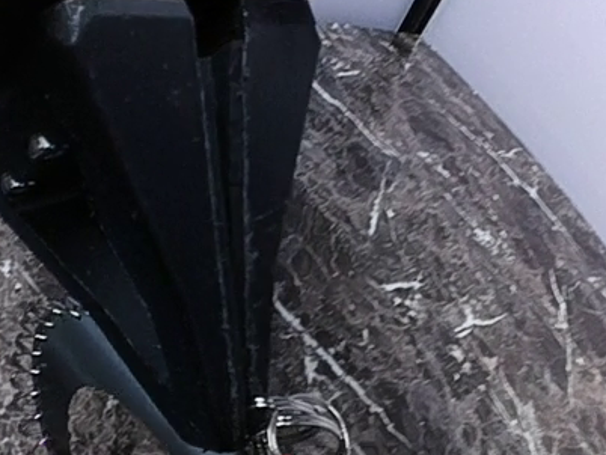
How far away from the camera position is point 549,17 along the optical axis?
0.668 meters

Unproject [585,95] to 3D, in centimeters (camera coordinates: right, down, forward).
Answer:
(40.0, -19.4, 64.6)

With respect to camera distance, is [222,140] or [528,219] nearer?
[222,140]

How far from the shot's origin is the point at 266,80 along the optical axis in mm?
81

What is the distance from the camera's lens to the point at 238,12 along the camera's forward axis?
0.077 m

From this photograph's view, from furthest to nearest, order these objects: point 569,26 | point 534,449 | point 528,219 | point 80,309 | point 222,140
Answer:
point 569,26, point 528,219, point 534,449, point 80,309, point 222,140

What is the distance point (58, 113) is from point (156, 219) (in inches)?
0.79

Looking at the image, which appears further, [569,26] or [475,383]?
[569,26]

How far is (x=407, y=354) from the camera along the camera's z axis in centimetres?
36.9

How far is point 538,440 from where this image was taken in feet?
1.184

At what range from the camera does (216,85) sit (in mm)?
82

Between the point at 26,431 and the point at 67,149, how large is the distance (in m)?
0.229

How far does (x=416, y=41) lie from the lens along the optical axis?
80.9cm

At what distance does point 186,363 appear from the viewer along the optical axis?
0.267ft

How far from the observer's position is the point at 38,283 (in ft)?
0.962

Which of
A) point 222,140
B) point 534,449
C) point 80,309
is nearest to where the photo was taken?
point 222,140

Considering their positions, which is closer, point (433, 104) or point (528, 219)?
point (528, 219)

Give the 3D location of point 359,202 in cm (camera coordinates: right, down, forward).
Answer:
(5.1, -2.2, 46.2)

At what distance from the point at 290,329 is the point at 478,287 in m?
0.200

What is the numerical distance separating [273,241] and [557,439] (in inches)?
15.44

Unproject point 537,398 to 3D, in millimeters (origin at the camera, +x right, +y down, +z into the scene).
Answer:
(200, 141, 390)

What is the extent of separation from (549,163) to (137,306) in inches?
29.27

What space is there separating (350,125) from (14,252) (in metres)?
0.362
